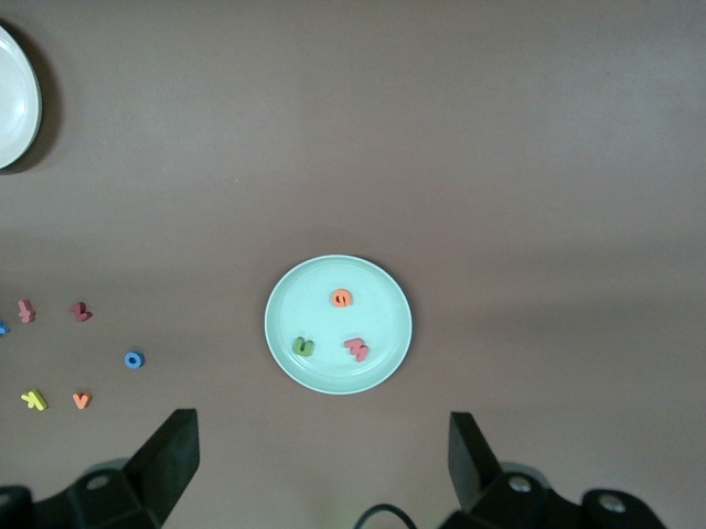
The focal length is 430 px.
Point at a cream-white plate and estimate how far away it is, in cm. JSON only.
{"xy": [20, 98], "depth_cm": 55.2}
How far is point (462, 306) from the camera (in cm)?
58.1
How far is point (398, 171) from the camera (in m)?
0.55
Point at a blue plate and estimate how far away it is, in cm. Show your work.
Pixel: (302, 311)
Edge pixels: (265, 324), (412, 324)
Apparent span = 412 - 265 = 147 px
Physical span ~ 19.8 cm
Depth = focal length * physical span / apparent span = 430 * 19.8 / 147 = 57.9 cm
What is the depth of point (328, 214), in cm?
56.6
